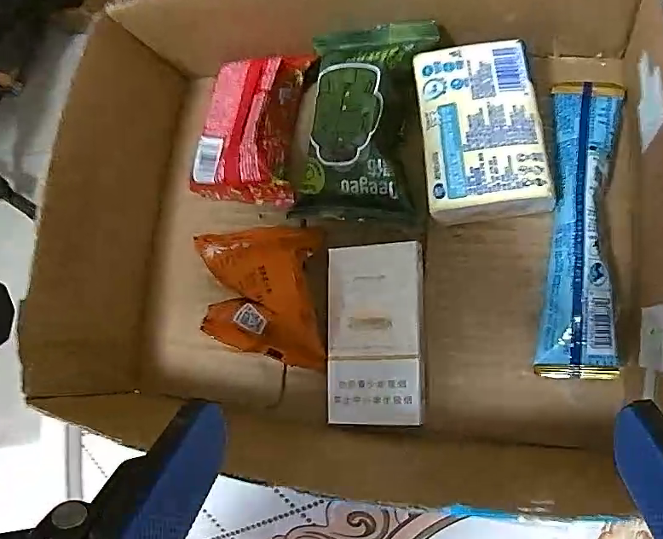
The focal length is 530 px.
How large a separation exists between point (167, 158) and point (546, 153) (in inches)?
10.80

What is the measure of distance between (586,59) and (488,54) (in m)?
0.081

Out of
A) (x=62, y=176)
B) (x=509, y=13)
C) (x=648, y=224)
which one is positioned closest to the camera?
(x=648, y=224)

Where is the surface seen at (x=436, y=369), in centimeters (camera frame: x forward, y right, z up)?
(29.4, 6.0, -5.8)

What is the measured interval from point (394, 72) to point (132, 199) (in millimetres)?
204

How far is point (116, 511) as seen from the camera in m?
0.080

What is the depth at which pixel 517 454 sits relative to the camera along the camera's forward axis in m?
0.249

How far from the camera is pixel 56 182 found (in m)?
0.297

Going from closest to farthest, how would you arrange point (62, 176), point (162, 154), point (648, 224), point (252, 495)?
point (648, 224) → point (62, 176) → point (252, 495) → point (162, 154)

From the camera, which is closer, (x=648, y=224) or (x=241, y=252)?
(x=648, y=224)

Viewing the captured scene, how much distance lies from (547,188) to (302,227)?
6.31 inches

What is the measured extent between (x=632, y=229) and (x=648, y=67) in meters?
0.094

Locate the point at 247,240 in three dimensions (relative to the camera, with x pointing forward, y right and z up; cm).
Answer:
(31.3, -5.1, 1.7)

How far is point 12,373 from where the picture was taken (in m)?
1.487

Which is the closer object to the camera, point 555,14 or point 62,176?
point 555,14

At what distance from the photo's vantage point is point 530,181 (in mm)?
243

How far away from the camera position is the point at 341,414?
0.975ft

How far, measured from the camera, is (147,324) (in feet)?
1.219

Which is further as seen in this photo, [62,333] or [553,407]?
[62,333]

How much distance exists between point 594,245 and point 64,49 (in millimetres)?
1967

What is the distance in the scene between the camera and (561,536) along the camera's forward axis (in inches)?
10.33

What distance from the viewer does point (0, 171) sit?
5.468ft

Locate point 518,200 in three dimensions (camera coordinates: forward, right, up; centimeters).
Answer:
(24.9, 9.3, 3.5)
